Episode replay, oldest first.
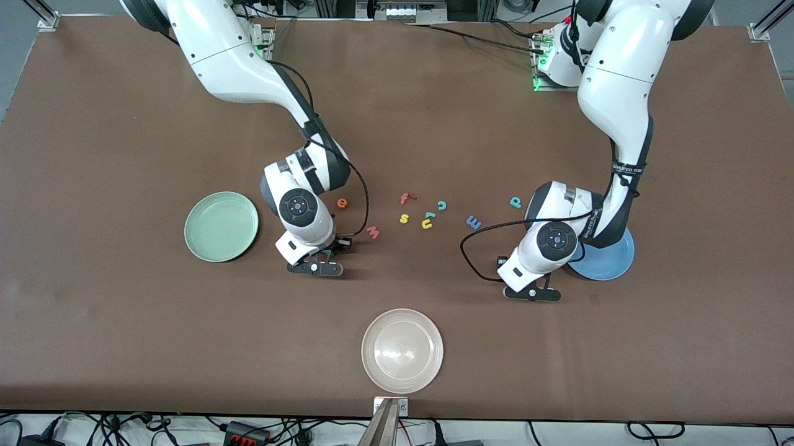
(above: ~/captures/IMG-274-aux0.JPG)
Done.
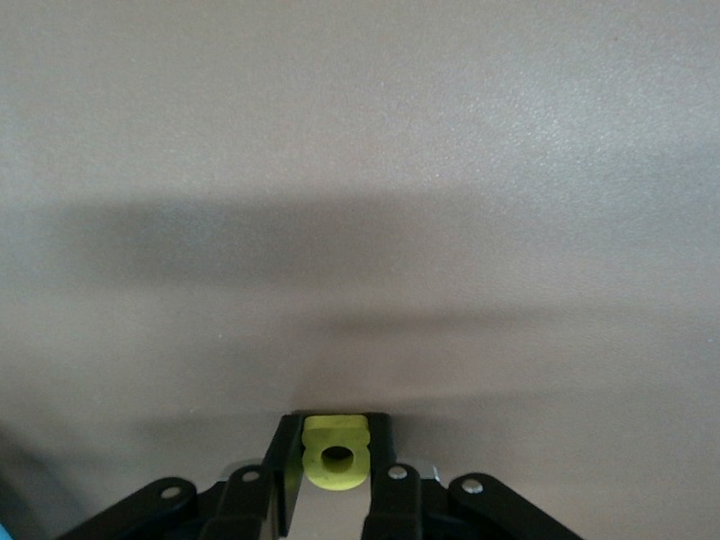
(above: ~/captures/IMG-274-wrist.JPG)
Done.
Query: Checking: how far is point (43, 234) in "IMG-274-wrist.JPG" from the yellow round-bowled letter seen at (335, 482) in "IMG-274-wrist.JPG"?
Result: approximately 0.132 m
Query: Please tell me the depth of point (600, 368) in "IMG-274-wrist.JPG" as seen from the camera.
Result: approximately 0.143 m
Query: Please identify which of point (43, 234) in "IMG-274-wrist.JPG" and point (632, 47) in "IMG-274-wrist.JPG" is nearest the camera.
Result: point (632, 47) in "IMG-274-wrist.JPG"
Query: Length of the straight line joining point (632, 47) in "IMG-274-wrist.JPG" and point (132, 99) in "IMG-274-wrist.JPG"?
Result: approximately 0.151 m
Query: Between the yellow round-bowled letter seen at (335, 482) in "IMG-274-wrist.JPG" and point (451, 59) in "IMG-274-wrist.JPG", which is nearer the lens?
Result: point (451, 59) in "IMG-274-wrist.JPG"
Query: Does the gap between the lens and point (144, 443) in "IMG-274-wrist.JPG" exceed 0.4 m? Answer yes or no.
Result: no
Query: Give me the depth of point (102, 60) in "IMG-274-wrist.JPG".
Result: approximately 0.135 m
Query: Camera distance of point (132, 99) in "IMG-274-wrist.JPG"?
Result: approximately 0.137 m
